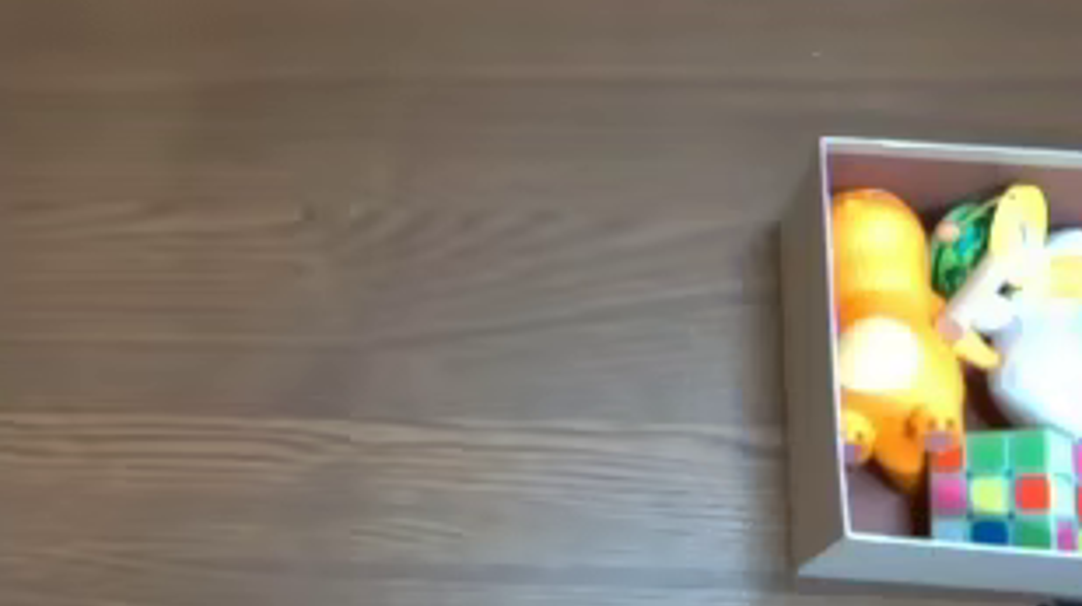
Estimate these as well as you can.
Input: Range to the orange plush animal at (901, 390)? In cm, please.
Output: About 51.5 cm.
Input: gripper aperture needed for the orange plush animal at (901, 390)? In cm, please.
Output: About 4.6 cm.
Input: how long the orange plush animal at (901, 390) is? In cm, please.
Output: About 14.1 cm.
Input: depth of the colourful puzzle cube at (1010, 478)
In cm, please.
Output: About 49.7 cm.
